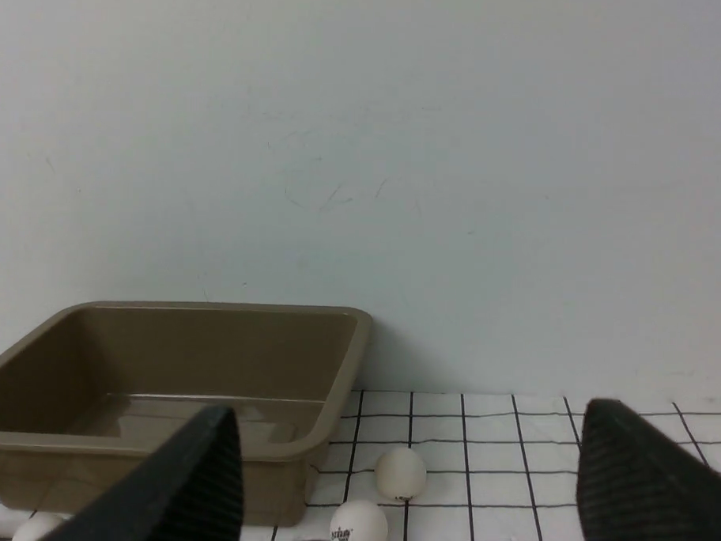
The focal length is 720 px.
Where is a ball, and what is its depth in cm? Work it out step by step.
Position in the image: (399, 472)
Edge pixels: (400, 447), (400, 500)
Apparent size = 500 - 447 = 53 px
Actual size ~ 3.9 cm
Depth = focal length * actual size / apparent size = 720 * 3.9 / 53 = 53.0 cm
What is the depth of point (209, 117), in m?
0.617
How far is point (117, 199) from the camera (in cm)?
66.1
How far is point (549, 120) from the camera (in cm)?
57.8
